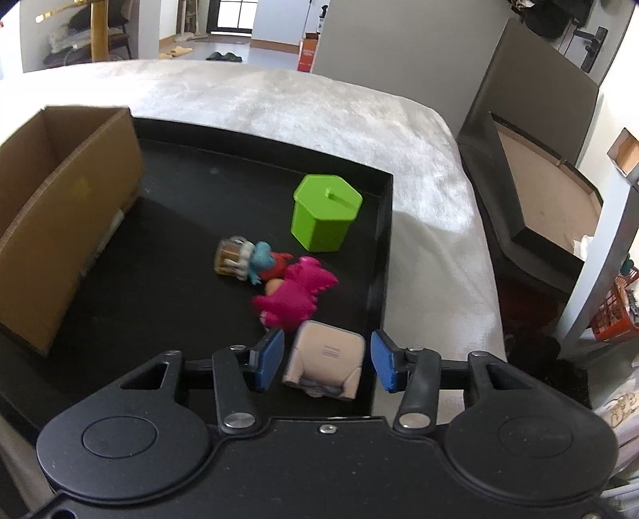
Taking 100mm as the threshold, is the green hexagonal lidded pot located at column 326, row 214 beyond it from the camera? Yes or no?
Yes.
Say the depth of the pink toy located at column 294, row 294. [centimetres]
20.3
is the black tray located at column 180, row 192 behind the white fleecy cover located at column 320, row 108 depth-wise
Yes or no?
No.
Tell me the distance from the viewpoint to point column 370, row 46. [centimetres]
121.0
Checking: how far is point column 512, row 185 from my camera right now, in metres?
0.399
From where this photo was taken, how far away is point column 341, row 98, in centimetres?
51.9
